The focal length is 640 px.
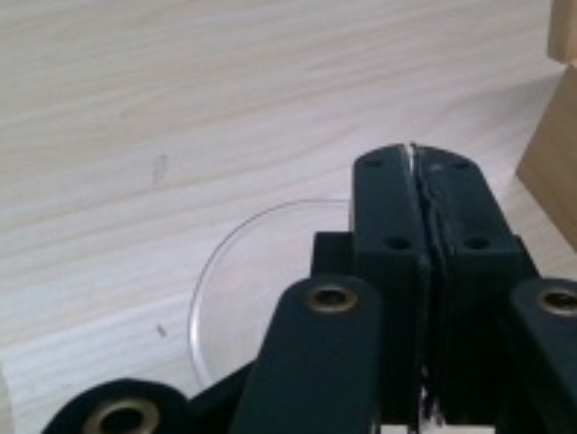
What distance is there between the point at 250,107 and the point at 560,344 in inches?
10.99

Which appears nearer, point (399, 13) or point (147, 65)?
point (147, 65)

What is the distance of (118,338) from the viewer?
25.8 cm

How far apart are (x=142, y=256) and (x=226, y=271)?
3.6 cm

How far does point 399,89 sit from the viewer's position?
13.45 inches

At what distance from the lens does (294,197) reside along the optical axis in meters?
0.30

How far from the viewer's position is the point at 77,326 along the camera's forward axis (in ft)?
0.85

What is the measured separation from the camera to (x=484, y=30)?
0.37 m

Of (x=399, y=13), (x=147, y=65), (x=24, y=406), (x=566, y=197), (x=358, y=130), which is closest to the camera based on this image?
(x=24, y=406)

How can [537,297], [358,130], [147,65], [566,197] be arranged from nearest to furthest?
[537,297], [566,197], [358,130], [147,65]

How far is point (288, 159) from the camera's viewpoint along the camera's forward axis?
31.0 cm

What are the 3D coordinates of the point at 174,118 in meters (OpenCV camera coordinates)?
(-0.056, -0.050, 0.325)

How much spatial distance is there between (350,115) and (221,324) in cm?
13.0

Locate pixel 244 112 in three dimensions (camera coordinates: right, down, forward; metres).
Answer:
(-0.022, -0.054, 0.328)

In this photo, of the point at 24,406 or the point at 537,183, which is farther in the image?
the point at 537,183

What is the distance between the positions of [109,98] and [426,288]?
0.28 meters

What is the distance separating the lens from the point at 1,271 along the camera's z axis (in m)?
0.27

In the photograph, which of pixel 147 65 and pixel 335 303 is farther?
pixel 147 65

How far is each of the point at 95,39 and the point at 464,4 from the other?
0.733ft

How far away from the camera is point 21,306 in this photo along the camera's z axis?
0.27 m

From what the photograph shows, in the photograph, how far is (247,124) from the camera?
0.32 meters

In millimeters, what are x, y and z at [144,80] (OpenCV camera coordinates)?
(-74, -72, 340)

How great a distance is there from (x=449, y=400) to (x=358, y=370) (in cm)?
2.8
